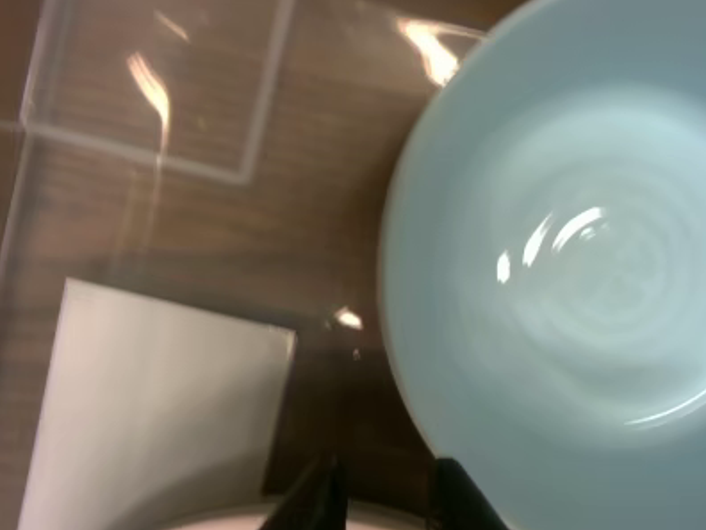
Which is the more distant of the spot at pixel x=403, y=356 and the spot at pixel x=542, y=129? Format: JSON
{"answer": "spot at pixel x=542, y=129"}
Let me check the distance from the spot at pixel x=542, y=129 to the spot at pixel x=393, y=33. I need it in cm. Format: JSON
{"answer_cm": 5.5}
Which is farther away in this picture, the spot at pixel x=580, y=363 or the spot at pixel x=266, y=493? Format: JSON
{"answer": "spot at pixel x=266, y=493"}
